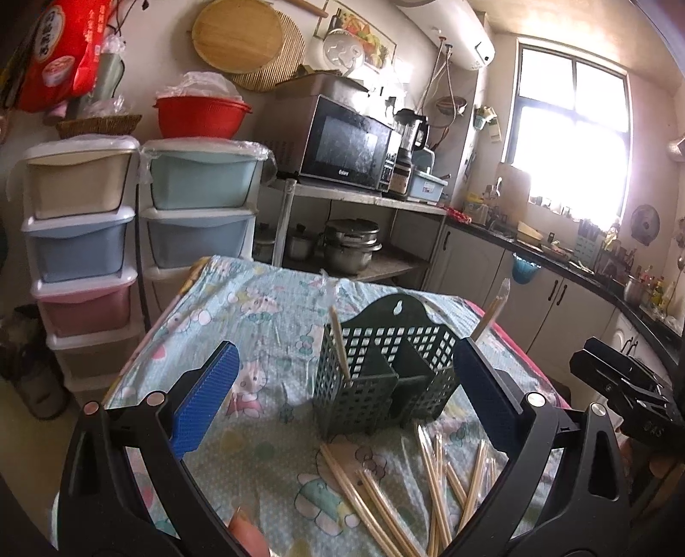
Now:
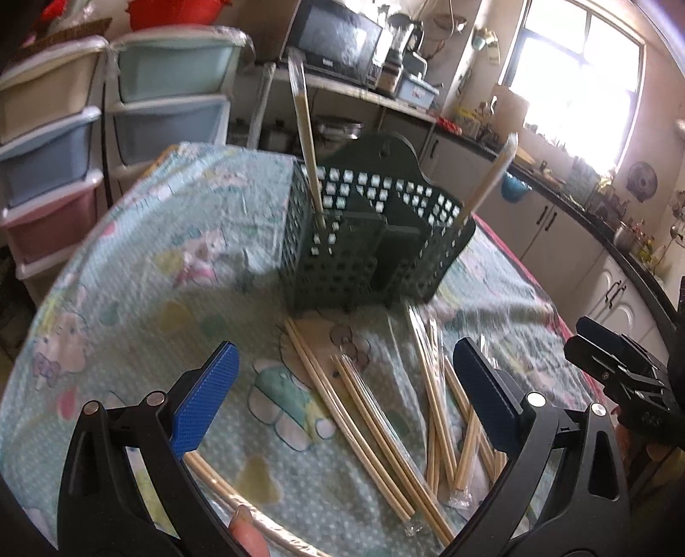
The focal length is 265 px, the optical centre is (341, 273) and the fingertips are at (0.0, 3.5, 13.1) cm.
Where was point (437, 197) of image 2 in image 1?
[443, 335]
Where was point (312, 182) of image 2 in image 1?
[339, 349]
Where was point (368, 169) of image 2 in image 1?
[385, 325]
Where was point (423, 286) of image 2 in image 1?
[431, 408]
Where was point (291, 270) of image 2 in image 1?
[324, 408]
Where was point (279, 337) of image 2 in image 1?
[315, 457]
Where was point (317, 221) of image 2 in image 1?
[346, 384]
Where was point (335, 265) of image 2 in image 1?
[359, 406]
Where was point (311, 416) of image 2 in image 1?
[341, 513]
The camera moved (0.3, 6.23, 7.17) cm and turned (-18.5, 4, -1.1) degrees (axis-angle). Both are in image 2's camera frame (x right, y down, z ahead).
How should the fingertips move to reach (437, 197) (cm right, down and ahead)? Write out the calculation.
Match in image 1: (443, 335)
Lens distortion: too large to triangulate
Depth ~ 28.5 cm
Right of the camera ~ 11.1 cm
Down from the camera ~ -8.8 cm
Offset = (right, down, depth) - fingertips = (11.1, -8.8, 28.5) - (0.0, 3.5, 13.1) = (11.1, -12.3, 15.4) cm
Between the fingers? no
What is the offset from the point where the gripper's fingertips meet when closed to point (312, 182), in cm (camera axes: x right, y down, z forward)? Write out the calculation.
Match in image 1: (339, 349)
Lens distortion: too large to triangulate
Depth ~ 16.4 cm
Right of the camera ~ -1.9 cm
Down from the camera ~ -5.9 cm
Offset = (right, down, depth) - fingertips = (-1.9, -5.9, 16.4) - (0.0, 3.5, 13.1) = (-1.9, -9.4, 3.3) cm
Between the fingers? no
